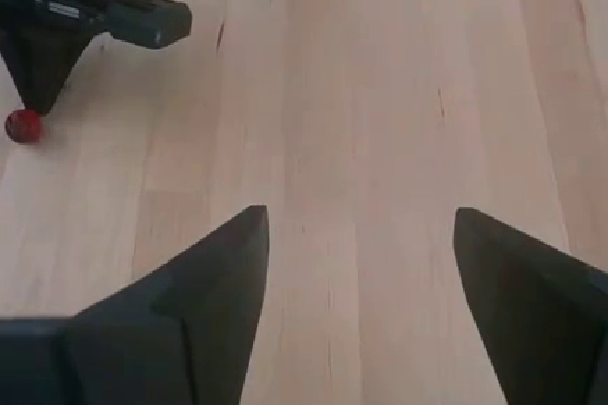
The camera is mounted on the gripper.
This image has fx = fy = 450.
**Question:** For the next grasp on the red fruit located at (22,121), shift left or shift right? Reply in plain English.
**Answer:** With the gripper as reference, the red fruit located at (22,121) sits to the left.

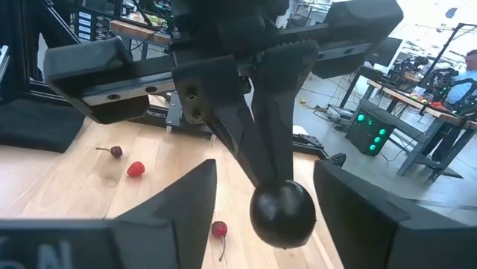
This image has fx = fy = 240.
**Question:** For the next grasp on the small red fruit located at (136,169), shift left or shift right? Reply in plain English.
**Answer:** With the gripper as reference, the small red fruit located at (136,169) sits to the left.

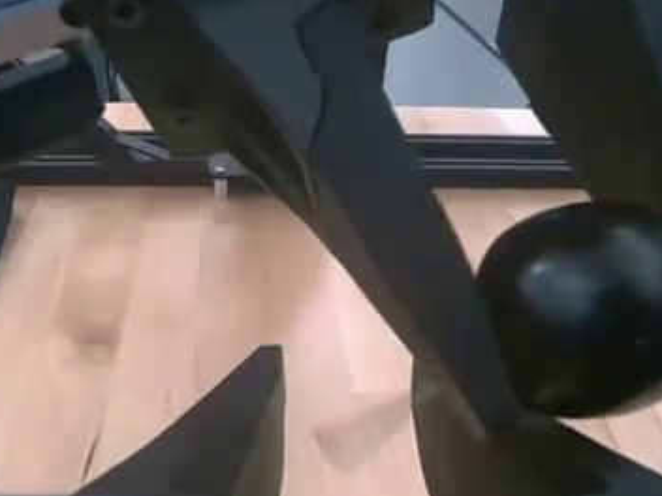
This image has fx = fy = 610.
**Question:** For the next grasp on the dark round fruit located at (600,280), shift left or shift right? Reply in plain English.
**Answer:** With the gripper as reference, the dark round fruit located at (600,280) sits to the right.

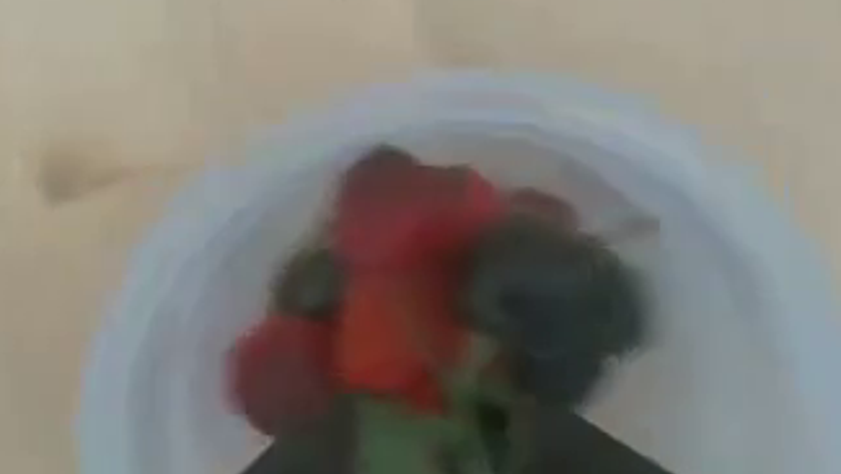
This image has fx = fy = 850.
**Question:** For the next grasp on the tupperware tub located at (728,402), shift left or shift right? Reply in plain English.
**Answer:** With the gripper as reference, the tupperware tub located at (728,402) sits to the right.

